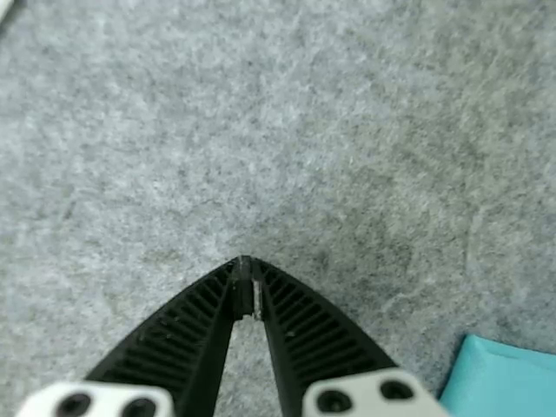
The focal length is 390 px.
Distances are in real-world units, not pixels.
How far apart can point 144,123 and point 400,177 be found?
0.09m

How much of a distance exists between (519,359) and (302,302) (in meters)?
0.09

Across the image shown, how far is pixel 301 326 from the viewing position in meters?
0.09

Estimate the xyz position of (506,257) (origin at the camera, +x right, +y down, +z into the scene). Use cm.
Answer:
(8.4, 1.9, 13.9)

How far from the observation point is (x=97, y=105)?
0.12 meters

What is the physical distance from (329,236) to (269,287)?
3.6 centimetres

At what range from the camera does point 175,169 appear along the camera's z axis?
0.426ft

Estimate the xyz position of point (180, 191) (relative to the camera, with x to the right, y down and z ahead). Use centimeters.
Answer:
(-2.9, -0.4, 13.2)

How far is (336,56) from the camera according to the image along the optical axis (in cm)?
12.2

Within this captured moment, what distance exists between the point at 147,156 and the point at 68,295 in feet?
0.19

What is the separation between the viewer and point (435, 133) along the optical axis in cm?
12.8

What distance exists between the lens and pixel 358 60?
12.3cm

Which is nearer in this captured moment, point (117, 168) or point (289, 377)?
point (289, 377)

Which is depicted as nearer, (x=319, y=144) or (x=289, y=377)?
(x=289, y=377)

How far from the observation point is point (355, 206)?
13.3 cm

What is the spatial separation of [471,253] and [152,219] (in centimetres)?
11.1

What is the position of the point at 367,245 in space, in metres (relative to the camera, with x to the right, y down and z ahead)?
(0.034, 0.014, 0.137)

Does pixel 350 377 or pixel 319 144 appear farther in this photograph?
pixel 319 144

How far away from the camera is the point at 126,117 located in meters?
0.13

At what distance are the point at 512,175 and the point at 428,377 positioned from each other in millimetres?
80

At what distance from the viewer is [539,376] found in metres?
0.14
